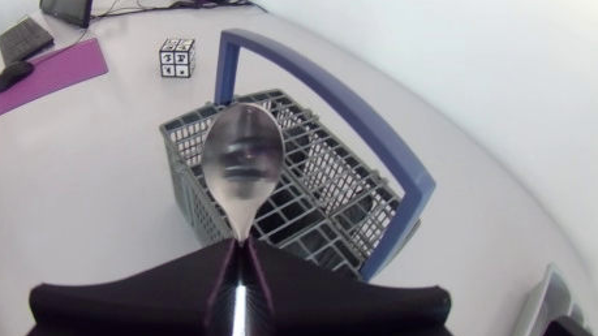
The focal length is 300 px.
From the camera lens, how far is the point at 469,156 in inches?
21.55

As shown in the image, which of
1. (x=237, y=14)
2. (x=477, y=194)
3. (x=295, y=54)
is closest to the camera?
(x=295, y=54)

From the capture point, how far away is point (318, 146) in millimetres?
290

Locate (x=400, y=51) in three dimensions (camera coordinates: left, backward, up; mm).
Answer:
(-256, -653, 277)

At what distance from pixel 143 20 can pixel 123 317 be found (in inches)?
37.43

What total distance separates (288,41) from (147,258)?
2.116ft

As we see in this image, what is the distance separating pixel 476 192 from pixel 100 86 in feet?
2.451

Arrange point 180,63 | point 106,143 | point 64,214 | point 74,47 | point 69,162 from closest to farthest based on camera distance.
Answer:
point 64,214 < point 69,162 < point 106,143 < point 180,63 < point 74,47

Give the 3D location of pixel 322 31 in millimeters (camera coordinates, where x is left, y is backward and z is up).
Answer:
(-80, -792, 389)

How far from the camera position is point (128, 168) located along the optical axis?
0.361 meters

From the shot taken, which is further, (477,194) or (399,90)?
(399,90)

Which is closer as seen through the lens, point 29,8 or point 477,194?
point 477,194

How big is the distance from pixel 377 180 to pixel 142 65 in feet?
1.780

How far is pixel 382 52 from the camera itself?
69.2 centimetres

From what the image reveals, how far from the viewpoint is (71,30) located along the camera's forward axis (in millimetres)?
649

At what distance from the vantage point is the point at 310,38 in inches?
30.64

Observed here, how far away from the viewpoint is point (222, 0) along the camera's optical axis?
2.925ft

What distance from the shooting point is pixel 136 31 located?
0.666 m

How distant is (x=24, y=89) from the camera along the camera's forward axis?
1.412 feet

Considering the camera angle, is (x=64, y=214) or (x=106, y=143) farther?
(x=106, y=143)

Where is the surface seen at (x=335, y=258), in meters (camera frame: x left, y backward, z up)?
(-0.028, -0.210, -0.066)

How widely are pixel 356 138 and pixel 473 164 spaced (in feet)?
0.879

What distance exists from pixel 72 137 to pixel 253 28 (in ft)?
1.900
